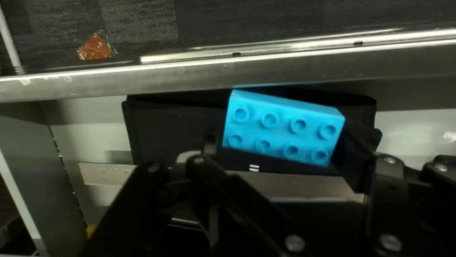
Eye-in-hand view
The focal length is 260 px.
the blue block breadth: 0.035m
the blue block depth: 0.152m
the blue block max extent: 0.065m
